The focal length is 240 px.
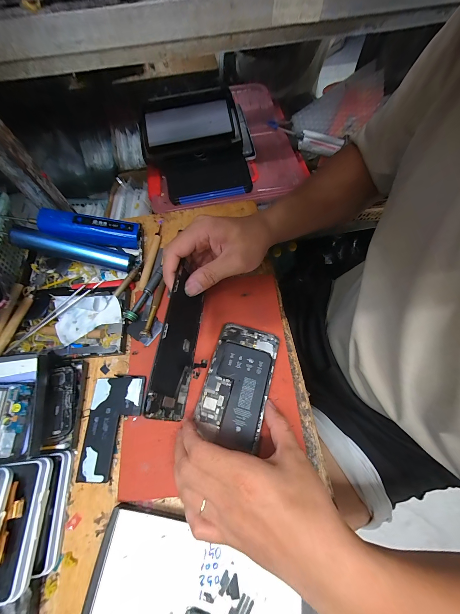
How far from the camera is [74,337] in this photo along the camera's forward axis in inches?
12.11

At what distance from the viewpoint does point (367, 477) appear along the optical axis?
318mm

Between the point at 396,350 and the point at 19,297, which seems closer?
the point at 396,350

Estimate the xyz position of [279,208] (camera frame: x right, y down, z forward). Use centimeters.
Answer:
(6.0, -11.9, 28.4)

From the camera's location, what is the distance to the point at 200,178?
503mm

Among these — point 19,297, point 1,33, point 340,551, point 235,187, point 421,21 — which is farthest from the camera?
point 235,187

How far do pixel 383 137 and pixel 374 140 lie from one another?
14 mm

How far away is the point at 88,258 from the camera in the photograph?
33.4cm

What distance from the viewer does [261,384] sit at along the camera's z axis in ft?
0.920

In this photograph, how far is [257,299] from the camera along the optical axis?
0.339 meters

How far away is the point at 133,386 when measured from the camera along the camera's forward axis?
0.286m

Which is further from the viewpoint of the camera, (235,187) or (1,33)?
(235,187)

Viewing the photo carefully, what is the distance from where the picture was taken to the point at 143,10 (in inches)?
8.11

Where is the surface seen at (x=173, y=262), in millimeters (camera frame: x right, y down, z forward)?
(-55, -43, 231)

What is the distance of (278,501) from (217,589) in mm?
122

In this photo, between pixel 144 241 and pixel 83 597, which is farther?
pixel 144 241

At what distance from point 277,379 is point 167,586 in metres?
0.216

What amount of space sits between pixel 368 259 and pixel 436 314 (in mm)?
104

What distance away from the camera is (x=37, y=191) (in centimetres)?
30.9

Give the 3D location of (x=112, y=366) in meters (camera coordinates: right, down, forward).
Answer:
(-0.154, 0.077, 0.308)

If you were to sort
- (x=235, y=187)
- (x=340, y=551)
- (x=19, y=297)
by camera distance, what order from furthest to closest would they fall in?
(x=235, y=187) > (x=19, y=297) > (x=340, y=551)

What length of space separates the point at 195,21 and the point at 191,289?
0.248 metres

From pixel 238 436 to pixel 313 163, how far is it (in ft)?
2.136
